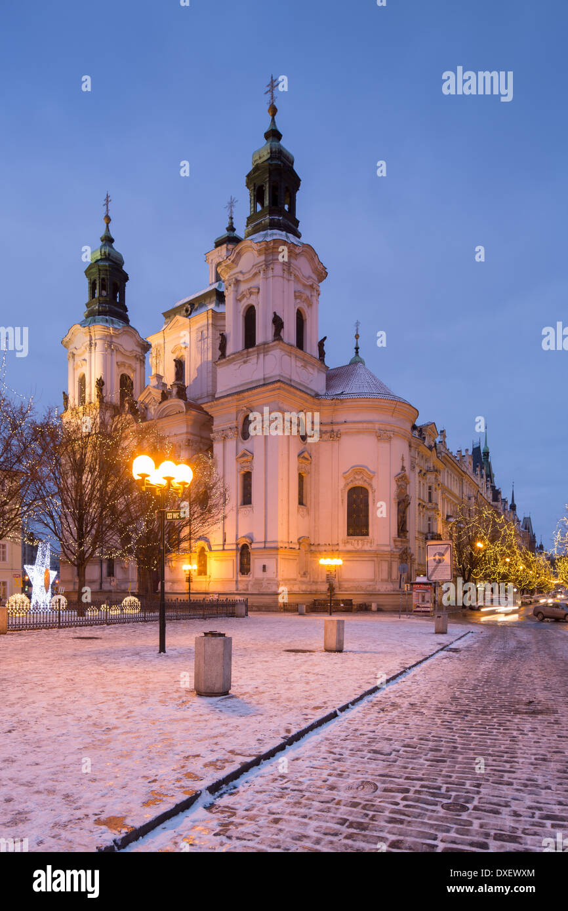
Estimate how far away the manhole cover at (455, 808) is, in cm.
525.4
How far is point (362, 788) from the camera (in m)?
5.660
